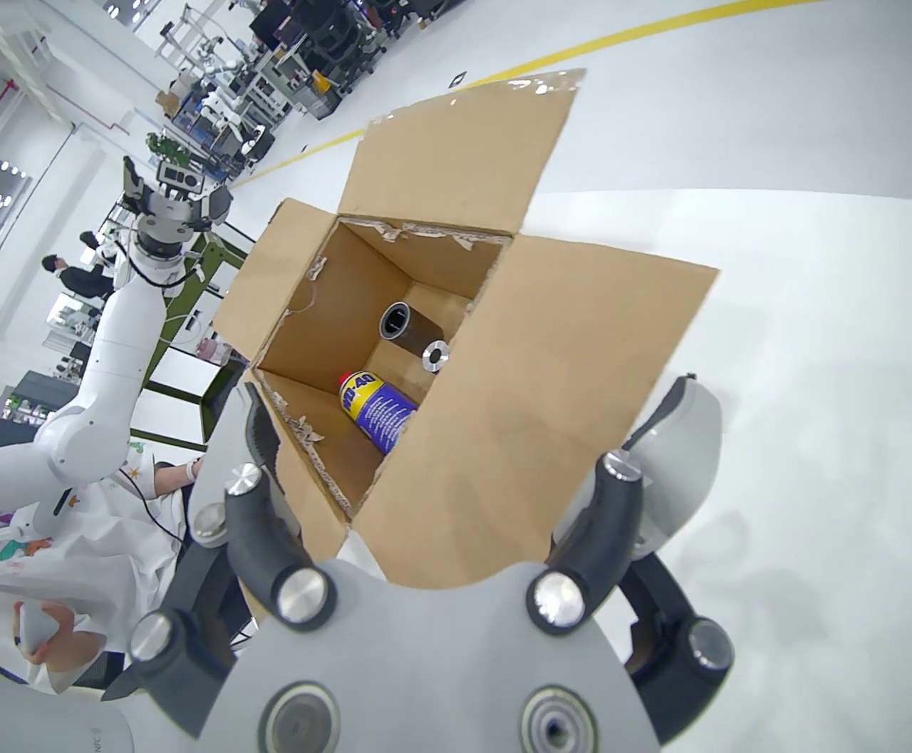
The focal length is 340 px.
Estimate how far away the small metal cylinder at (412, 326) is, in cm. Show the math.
Actual size ≈ 4.8 cm
Edge pixels: (399, 346), (421, 314)
Size in pixels = √((421 - 399)² + (346 - 314)²) = 39 px
Depth = focal length × actual size / size in pixels = 340 × 4.8 / 39 = 41.8 cm
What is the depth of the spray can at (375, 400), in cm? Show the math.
Actual size ≈ 6.1 cm
Edge pixels: (357, 425), (388, 384)
Size in pixels = √((388 - 357)² + (425 - 384)²) = 51 px
Depth = focal length × actual size / size in pixels = 340 × 6.1 / 51 = 40.7 cm
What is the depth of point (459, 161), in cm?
27.9
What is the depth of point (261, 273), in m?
0.472
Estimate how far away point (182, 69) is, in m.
4.360
